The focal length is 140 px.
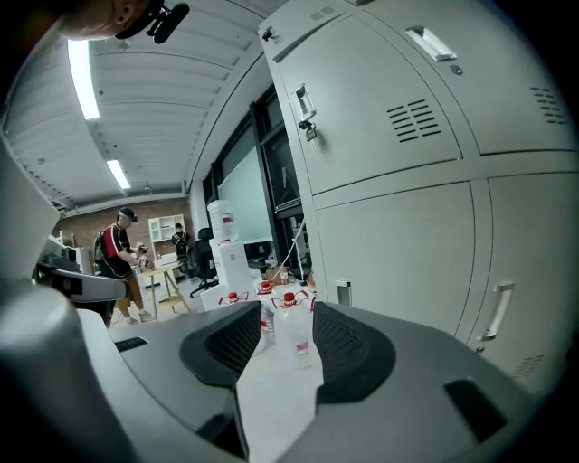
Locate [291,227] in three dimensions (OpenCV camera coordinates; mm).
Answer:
(80, -87, 1530)

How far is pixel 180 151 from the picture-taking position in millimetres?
2227

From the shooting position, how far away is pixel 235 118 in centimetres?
160.5

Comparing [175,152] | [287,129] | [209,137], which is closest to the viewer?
[287,129]

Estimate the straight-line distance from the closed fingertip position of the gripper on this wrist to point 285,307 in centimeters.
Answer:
73.6

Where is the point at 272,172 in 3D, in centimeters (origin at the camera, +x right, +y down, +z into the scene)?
(-13.2, -70.0, 143.4)

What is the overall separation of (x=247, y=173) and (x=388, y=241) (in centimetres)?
201.7

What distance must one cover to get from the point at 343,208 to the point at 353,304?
192 mm

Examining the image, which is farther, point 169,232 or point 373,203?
point 169,232

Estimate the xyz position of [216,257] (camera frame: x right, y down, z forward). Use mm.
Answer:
(-732, 239, 1377)

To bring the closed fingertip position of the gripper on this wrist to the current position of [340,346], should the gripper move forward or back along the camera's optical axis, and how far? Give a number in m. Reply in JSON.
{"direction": "back", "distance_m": 0.042}

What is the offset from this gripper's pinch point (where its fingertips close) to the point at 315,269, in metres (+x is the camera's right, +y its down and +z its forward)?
(0.076, 0.026, 0.192)

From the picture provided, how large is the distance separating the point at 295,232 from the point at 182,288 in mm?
2967

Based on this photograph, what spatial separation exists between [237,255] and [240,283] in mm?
303

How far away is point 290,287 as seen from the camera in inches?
45.79

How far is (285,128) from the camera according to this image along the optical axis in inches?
45.43

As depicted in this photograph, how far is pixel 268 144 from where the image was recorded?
1369 millimetres

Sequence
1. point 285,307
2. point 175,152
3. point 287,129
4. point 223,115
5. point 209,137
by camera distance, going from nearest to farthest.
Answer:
1. point 287,129
2. point 285,307
3. point 223,115
4. point 209,137
5. point 175,152

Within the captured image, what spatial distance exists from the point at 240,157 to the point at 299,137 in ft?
7.313

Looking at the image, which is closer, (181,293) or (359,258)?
(359,258)

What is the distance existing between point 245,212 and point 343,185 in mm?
1989

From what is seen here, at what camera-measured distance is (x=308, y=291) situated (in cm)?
102.9

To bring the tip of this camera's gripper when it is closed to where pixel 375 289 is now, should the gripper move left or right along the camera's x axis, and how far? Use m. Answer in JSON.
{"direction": "right", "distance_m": 0.170}

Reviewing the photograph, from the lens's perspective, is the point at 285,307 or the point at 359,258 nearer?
the point at 359,258

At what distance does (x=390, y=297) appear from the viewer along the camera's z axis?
19.0 cm

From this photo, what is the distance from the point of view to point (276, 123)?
4.571 ft

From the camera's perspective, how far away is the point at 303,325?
0.666m
